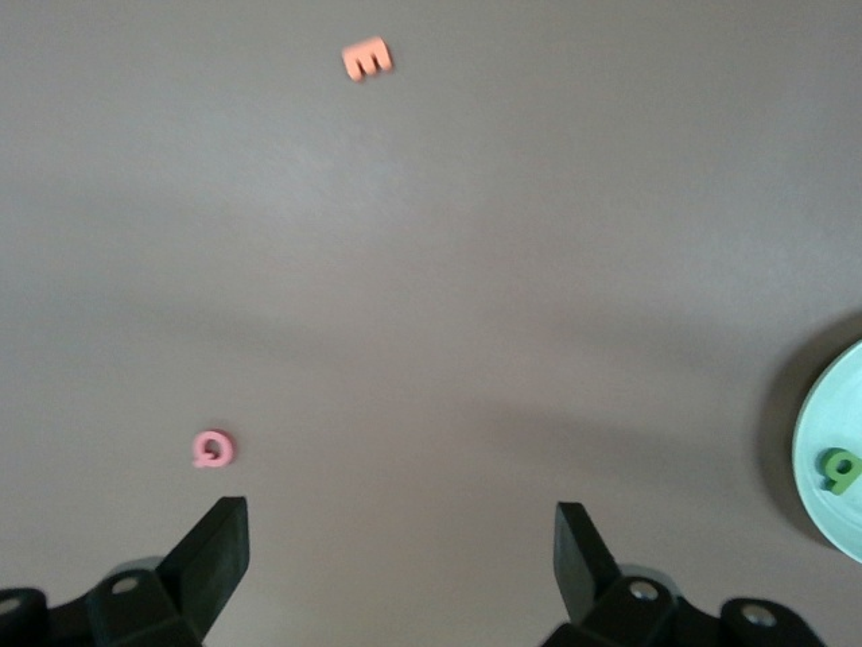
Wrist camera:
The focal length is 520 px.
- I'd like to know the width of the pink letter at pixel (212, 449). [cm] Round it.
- 4 centimetres
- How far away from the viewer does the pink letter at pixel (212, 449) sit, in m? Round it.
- 0.45 metres
